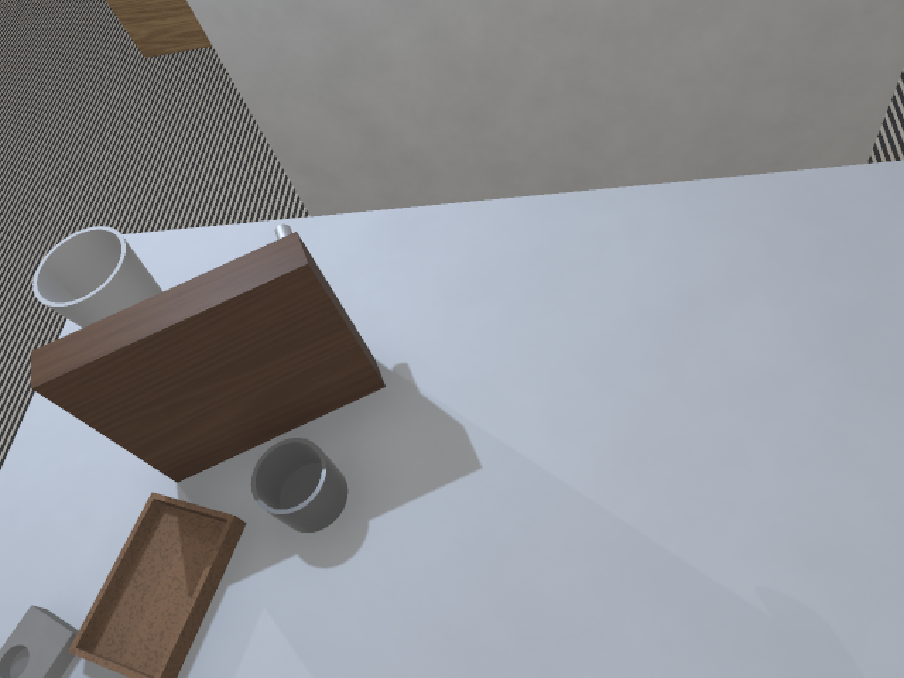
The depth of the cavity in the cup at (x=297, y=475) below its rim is 3.4 centimetres.
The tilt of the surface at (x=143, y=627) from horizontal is 0 deg.
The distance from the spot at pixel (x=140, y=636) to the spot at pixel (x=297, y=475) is 13.1 centimetres.
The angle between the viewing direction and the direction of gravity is 34 deg.
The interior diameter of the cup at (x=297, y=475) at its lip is 4.2 centimetres.
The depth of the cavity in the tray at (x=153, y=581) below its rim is 1.2 centimetres.
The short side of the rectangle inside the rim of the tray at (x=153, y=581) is 5.9 centimetres.
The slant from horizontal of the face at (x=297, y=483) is 0 deg.
